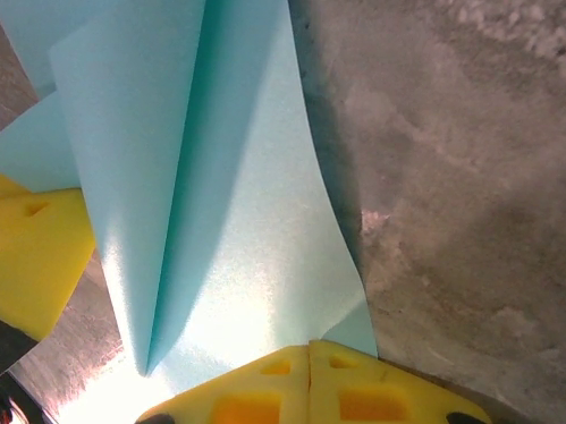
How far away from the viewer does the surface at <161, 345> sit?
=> I'd say 13.9 centimeters.
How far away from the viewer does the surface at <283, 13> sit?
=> I'd say 6.5 centimeters.
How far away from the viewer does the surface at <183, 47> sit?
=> I'd say 7.7 centimeters.
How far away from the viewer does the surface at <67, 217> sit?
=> I'd say 12.3 centimeters.
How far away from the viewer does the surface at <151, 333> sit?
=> I'd say 13.9 centimeters.
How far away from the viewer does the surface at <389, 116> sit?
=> I'd say 6.2 centimeters.
